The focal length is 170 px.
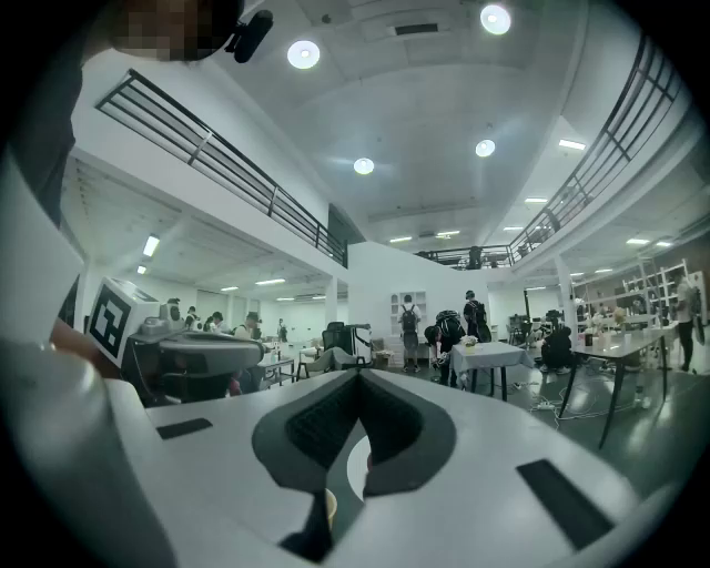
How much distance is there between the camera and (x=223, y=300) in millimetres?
5542

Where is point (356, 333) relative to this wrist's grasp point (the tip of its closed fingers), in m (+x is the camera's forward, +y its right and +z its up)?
(3.580, -0.025, -1.004)

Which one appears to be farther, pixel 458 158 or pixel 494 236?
pixel 494 236

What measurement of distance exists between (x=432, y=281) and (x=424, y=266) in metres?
0.491

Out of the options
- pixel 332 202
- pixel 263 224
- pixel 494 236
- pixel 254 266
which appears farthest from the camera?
pixel 494 236

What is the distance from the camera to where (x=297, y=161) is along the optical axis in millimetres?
3711

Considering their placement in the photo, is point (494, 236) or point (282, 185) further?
point (494, 236)

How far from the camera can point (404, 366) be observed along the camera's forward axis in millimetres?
3689

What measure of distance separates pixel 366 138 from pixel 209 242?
4.749 metres

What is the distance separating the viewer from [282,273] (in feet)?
16.062

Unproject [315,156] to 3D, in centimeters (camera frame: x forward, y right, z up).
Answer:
(416.4, -125.1, 381.5)

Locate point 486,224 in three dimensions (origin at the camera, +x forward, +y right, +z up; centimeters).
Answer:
(734.0, 678.6, 326.5)

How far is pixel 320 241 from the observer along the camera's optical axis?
463.8cm

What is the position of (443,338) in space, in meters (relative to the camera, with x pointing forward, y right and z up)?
(2.347, 1.297, -0.804)

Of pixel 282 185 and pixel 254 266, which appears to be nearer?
pixel 282 185

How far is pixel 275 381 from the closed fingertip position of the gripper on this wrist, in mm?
3312

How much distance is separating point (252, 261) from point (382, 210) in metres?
5.830

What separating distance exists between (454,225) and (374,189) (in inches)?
196.29

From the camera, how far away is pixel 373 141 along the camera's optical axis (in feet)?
12.912

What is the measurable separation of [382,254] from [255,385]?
15.394 feet

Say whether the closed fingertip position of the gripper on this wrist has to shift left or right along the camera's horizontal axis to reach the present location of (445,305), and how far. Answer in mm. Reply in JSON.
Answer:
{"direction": "right", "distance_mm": 2398}

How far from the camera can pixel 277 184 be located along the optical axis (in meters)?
2.932

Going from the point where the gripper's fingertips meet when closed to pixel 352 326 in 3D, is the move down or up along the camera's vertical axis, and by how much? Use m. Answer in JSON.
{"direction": "down", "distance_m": 0.859}

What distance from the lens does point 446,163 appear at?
459.3 cm

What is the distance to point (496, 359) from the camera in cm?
142.2

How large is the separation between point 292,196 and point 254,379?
3617mm

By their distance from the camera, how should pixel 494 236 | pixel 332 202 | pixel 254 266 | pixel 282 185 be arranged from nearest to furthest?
pixel 282 185
pixel 254 266
pixel 332 202
pixel 494 236
